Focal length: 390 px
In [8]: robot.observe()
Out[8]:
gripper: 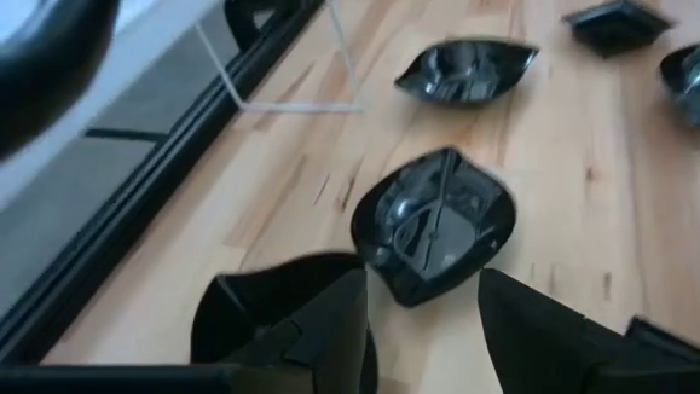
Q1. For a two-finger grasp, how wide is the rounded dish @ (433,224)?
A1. 8 cm

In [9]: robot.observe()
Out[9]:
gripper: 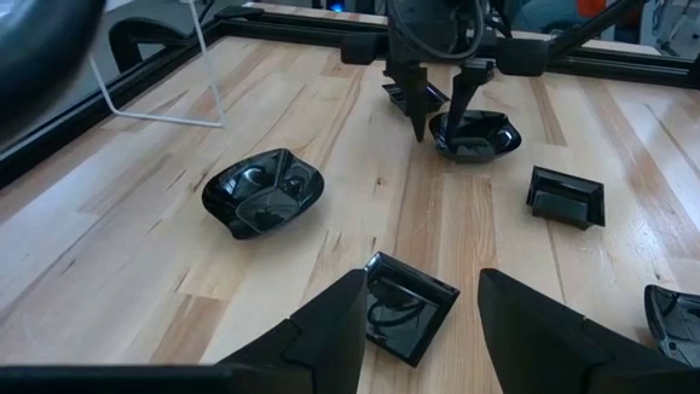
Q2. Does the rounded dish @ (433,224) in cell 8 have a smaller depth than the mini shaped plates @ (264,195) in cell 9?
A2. yes

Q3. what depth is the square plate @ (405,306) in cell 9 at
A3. 25 cm

